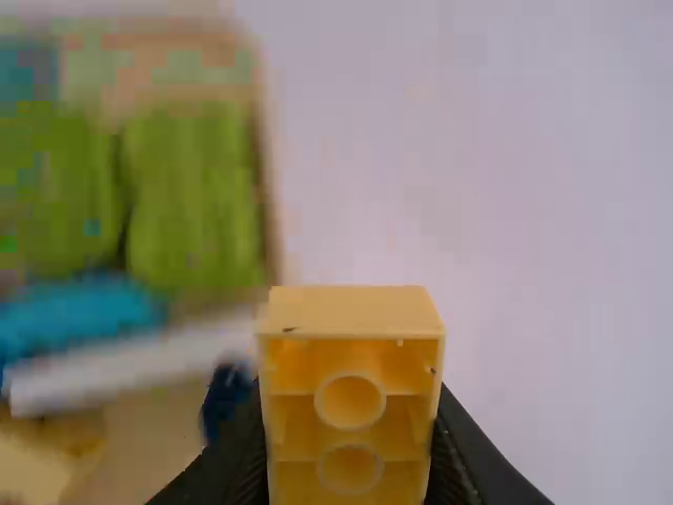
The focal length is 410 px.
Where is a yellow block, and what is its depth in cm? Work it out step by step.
Position in the image: (350, 316)
Edges: (261, 395), (440, 395)
Size in the image = 440 - 261 = 179 px
Physical size ≈ 3.2 cm
Distance from the camera = focal length · physical size / size in the image = 410 · 3.2 / 179 = 7.3 cm
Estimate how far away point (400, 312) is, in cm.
7.6
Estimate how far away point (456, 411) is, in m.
0.075
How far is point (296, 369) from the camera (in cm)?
7.4
